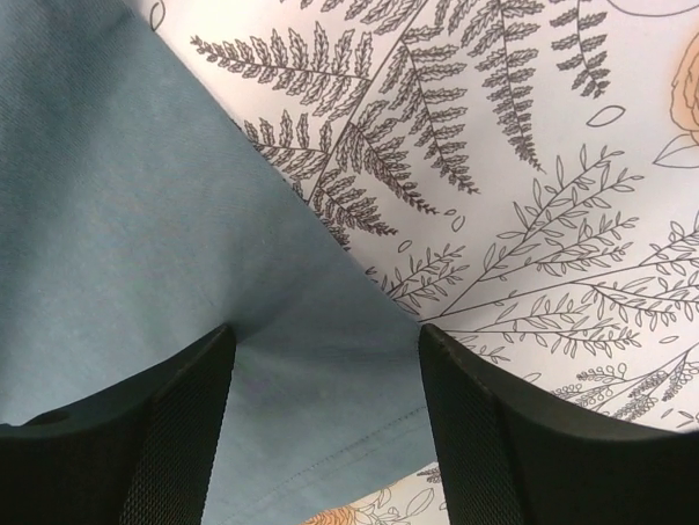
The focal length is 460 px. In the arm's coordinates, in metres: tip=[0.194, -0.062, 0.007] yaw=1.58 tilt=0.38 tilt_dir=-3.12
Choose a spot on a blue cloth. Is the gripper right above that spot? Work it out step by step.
Blue cloth: at (126, 225)
Where the gripper would land: (325, 330)
Offset right in the picture ≈ -0.059 m
Offset up in the picture ≈ 0.038 m
Picture right, in the arm's axes = (cos(yaw), sin(yaw)) = (cos(1.58), sin(1.58)) = (-0.009, 1.000)
Picture up, in the arm's axes = (-sin(yaw), cos(yaw)) = (-1.000, -0.009)
Move = offset right * picture right + offset up * picture up = -0.059 * (-0.009, 1.000) + 0.038 * (-1.000, -0.009) = (-0.037, -0.059) m
New position = tip + move = (0.194, -0.062) + (-0.037, -0.059) = (0.157, -0.121) m
Distance to move = sqrt((-0.037)^2 + (-0.059)^2) = 0.070 m
Lined up (within 0.02 m)? 0.070 >= 0.02, so no
